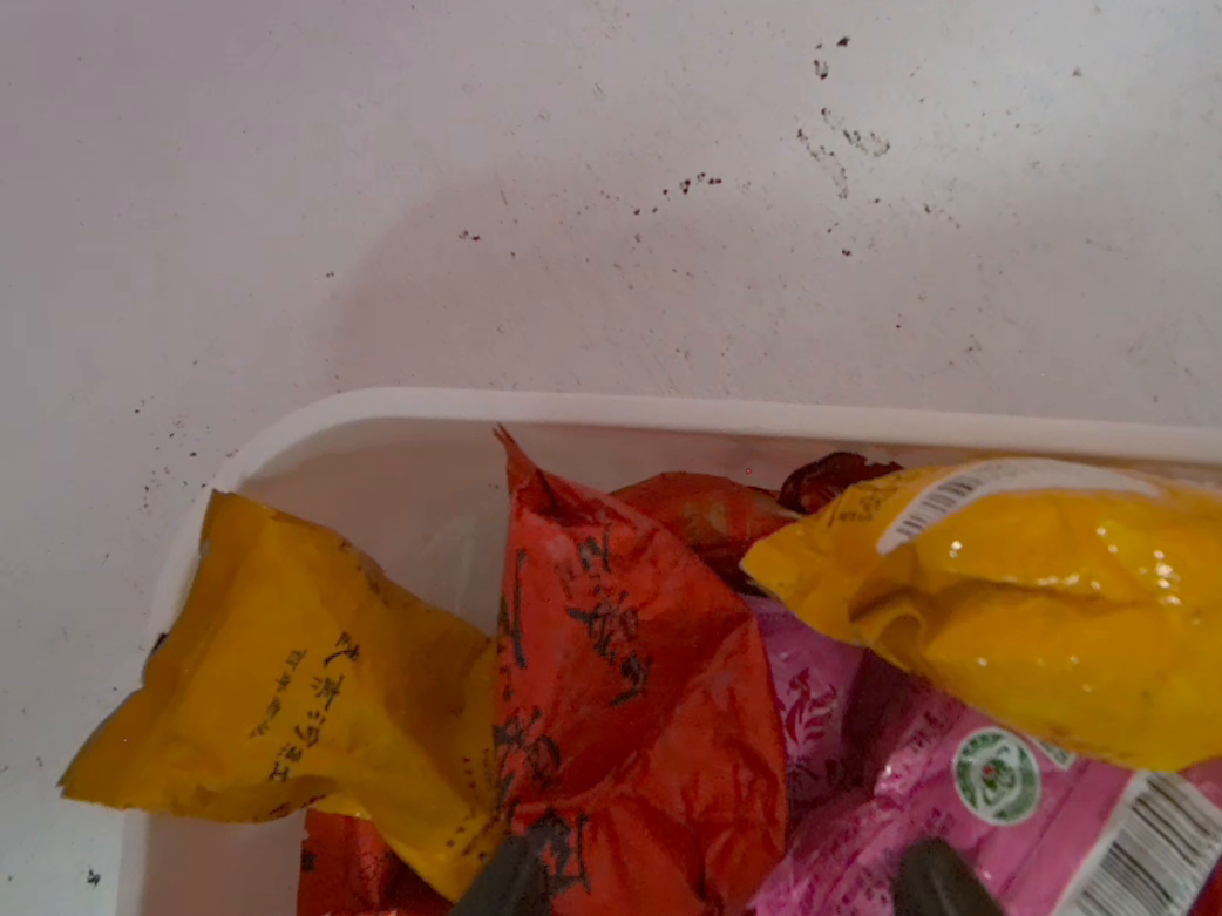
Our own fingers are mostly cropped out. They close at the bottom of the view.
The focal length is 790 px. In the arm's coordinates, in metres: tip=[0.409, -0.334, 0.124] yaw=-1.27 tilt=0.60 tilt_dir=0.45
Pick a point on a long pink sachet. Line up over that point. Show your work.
Long pink sachet: pixel (1004, 807)
Going straight down, the gripper lands at: (734, 813)
Error right in the picture ≈ 0.042 m
Error up in the picture ≈ -0.002 m
Picture right, in the arm's axes = (cos(yaw), sin(yaw)) = (cos(-1.27), sin(-1.27)) = (0.296, -0.955)
Picture up, in the arm's axes = (-sin(yaw), cos(yaw)) = (0.955, 0.296)
Move = error right × picture right + error up × picture up = 0.042 × (0.296, -0.955) + (-0.002) × (0.955, 0.296) = (0.011, -0.041) m
Target = tip + move = (0.409, -0.334) + (0.011, -0.041) = (0.420, -0.375) m
Length of the move = √(0.011² + (-0.041)²) = 0.042 m
Already lined up (within 0.02 m)? 0.042 ≥ 0.02, so no
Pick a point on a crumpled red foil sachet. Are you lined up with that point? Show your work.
Crumpled red foil sachet: pixel (636, 700)
Going straight down, the gripper lands at: (734, 813)
Error right in the picture ≈ -0.016 m
Error up in the picture ≈ 0.015 m
Picture right, in the arm's axes = (cos(yaw), sin(yaw)) = (cos(-1.27), sin(-1.27)) = (0.296, -0.955)
Picture up, in the arm's axes = (-sin(yaw), cos(yaw)) = (0.955, 0.296)
Move = error right × picture right + error up × picture up = -0.016 × (0.296, -0.955) + 0.015 × (0.955, 0.296) = (0.010, 0.020) m
Target = tip + move = (0.409, -0.334) + (0.010, 0.020) = (0.419, -0.314) m
Length of the move = √(0.010² + 0.020²) = 0.022 m
Lined up (within 0.02 m)? 0.022 ≥ 0.02, so no
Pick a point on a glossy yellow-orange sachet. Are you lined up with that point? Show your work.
Glossy yellow-orange sachet: pixel (1111, 623)
Going straight down, the gripper lands at: (734, 813)
Error right in the picture ≈ 0.049 m
Error up in the picture ≈ 0.029 m
Picture right, in the arm's axes = (cos(yaw), sin(yaw)) = (cos(-1.27), sin(-1.27)) = (0.296, -0.955)
Picture up, in the arm's axes = (-sin(yaw), cos(yaw)) = (0.955, 0.296)
Move = error right × picture right + error up × picture up = 0.049 × (0.296, -0.955) + 0.029 × (0.955, 0.296) = (0.042, -0.038) m
Target = tip + move = (0.409, -0.334) + (0.042, -0.038) = (0.451, -0.372) m
Length of the move = √(0.042² + (-0.038)²) = 0.057 m
Lined up (within 0.02 m)? 0.057 ≥ 0.02, so no
